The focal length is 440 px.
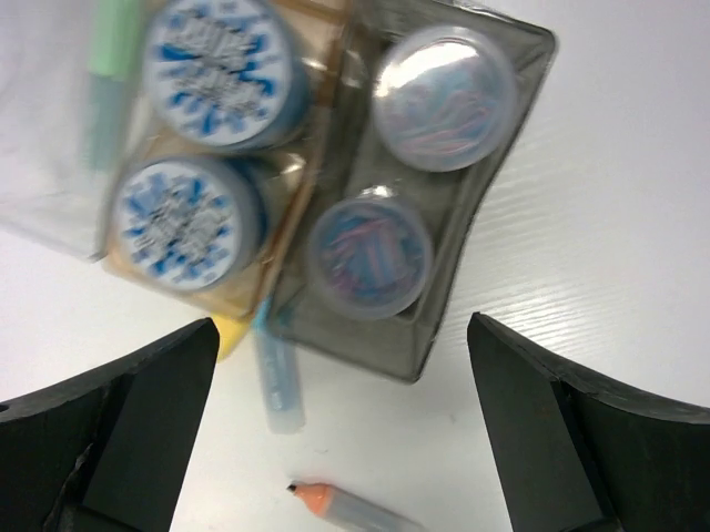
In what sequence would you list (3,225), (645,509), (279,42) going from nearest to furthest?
(645,509) → (279,42) → (3,225)

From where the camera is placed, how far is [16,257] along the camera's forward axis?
30.0 centimetres

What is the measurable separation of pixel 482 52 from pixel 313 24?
67 mm

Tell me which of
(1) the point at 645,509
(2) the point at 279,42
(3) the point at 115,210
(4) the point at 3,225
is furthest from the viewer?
(4) the point at 3,225

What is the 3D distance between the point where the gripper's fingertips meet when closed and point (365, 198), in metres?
0.070

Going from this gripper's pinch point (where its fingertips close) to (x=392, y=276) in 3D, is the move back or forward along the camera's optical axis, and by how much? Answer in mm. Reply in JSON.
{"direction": "forward", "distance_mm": 52}

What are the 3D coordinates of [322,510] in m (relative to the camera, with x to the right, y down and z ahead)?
(-0.024, 0.169, 0.305)

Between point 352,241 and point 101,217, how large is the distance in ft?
0.602

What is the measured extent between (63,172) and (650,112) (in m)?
0.340

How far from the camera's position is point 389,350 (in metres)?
0.276

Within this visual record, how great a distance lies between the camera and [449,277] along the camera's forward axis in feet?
0.844

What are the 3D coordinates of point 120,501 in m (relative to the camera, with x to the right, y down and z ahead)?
(-0.049, 0.048, 0.090)

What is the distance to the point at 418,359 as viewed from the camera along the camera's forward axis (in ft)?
0.902

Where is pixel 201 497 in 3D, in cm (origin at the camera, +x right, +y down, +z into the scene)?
(-12.0, 17.6, 33.5)

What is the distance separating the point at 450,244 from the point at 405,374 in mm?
88

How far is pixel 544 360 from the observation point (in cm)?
10.1

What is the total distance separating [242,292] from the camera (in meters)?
0.212

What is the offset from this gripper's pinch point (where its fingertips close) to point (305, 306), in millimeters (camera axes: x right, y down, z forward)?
(-27, 4, 126)

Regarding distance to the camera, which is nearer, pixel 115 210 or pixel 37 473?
pixel 37 473

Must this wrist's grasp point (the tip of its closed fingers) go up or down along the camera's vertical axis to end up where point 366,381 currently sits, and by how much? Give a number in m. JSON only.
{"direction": "down", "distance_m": 0.054}

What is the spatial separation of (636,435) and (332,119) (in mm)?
166

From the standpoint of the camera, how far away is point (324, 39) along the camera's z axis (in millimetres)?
171

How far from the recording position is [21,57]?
260 mm

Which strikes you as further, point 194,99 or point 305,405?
point 305,405

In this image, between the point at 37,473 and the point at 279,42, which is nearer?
the point at 37,473

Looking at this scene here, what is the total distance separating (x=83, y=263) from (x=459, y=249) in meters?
0.247

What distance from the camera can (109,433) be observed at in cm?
8.5
